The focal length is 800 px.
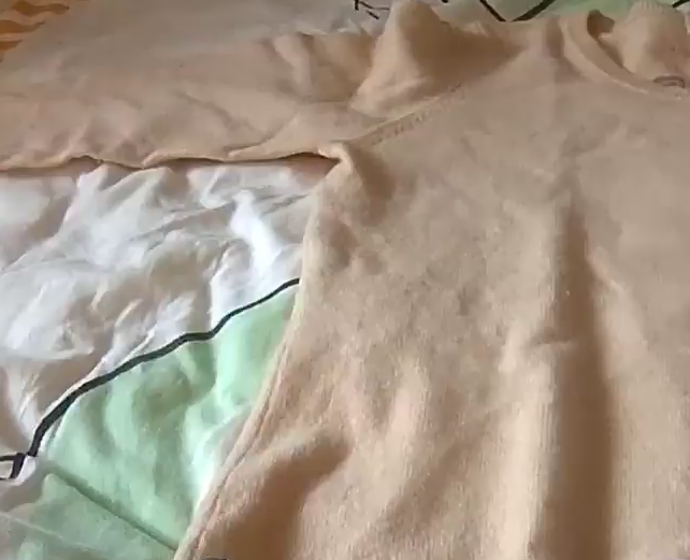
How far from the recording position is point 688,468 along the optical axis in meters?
0.23

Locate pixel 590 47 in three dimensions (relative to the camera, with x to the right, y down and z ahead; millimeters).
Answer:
(138, -139, 440)

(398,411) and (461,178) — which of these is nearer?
(398,411)

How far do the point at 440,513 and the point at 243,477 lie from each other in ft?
0.21

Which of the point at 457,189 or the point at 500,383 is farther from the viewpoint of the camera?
the point at 457,189

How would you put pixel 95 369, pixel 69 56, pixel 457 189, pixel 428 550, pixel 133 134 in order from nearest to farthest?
pixel 428 550, pixel 95 369, pixel 457 189, pixel 133 134, pixel 69 56

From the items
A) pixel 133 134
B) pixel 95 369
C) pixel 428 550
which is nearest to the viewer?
pixel 428 550

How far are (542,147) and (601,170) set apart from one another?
0.03 m

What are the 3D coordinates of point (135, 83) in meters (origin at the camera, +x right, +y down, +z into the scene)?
(-0.130, -0.123, 0.476)

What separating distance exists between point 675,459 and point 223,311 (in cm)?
18.4

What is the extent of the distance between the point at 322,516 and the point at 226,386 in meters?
0.07

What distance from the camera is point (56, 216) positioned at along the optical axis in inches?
15.40

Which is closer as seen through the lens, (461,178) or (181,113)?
(461,178)

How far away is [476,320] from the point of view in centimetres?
28.8

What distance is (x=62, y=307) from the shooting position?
0.33 meters

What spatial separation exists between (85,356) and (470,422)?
6.21 inches

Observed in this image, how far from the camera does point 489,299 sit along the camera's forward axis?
0.975ft

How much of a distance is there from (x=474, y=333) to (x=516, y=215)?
7.8 cm

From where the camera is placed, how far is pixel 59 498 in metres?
0.26

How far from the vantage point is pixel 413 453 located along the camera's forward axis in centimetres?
24.8

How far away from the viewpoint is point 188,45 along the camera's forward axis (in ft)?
1.69

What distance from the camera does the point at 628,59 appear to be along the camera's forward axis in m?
0.43

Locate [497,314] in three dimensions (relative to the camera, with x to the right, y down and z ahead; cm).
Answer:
(5.5, 1.2, 28.9)
